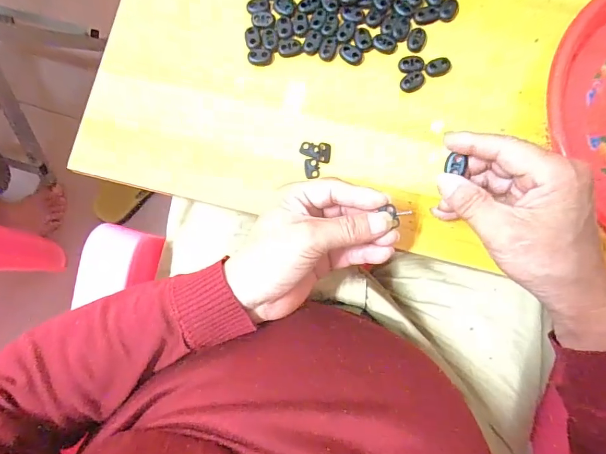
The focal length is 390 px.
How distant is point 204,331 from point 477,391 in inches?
10.24

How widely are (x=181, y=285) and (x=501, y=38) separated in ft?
1.152

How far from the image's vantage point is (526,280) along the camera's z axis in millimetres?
261

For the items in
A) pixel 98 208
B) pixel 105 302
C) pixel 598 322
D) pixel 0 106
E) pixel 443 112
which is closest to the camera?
pixel 598 322

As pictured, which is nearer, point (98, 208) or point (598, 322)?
point (598, 322)

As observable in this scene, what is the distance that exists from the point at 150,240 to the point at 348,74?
24.2 cm

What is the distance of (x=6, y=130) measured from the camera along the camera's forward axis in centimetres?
71.4

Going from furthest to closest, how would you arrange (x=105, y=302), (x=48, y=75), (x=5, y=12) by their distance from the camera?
(x=48, y=75), (x=5, y=12), (x=105, y=302)

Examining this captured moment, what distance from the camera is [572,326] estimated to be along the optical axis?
265mm

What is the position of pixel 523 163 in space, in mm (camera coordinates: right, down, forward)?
(140, -40, 260)

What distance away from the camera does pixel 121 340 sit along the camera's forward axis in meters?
0.269

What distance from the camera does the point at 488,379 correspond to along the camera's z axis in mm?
362

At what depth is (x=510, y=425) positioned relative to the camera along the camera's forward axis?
0.355 meters

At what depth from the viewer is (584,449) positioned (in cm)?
28.9

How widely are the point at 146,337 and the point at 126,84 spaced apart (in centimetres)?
22.5

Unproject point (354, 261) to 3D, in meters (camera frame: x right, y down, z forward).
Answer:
(0.040, 0.028, 0.309)

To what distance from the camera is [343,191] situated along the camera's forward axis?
0.292 m

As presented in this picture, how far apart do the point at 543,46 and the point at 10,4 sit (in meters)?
1.202

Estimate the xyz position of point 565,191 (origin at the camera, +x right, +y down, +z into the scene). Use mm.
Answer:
(159, -21, 248)

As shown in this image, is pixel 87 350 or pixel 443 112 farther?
pixel 443 112

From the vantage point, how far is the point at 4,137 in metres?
0.714

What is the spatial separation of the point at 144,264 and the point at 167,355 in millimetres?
117
